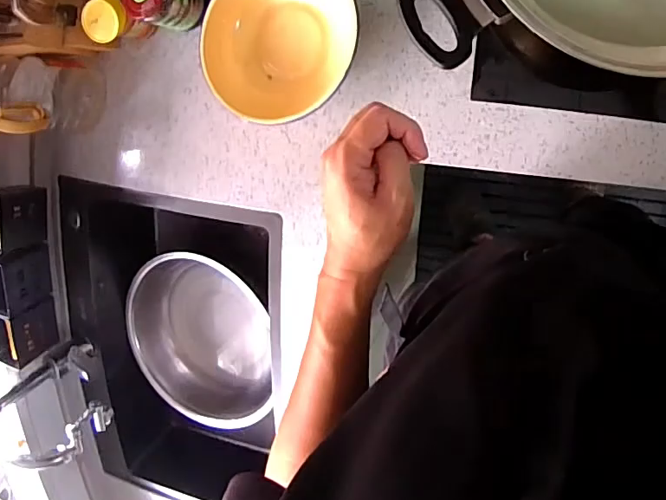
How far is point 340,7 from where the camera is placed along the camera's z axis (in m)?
0.641

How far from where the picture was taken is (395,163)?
0.384m

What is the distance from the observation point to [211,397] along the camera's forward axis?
104.2cm

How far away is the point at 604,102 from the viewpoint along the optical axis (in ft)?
2.448

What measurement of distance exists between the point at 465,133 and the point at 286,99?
0.241 meters

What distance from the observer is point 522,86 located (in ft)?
2.434

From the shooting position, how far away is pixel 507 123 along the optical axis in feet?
2.005

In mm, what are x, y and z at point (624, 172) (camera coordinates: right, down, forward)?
(357, -93, 584)

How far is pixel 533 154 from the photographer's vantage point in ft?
2.007

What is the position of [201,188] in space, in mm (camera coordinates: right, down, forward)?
(-196, -81, 761)

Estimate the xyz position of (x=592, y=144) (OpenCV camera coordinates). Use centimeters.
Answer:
(31.3, -12.8, 58.5)

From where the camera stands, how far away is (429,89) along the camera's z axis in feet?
2.063

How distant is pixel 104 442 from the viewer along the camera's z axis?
1004 mm
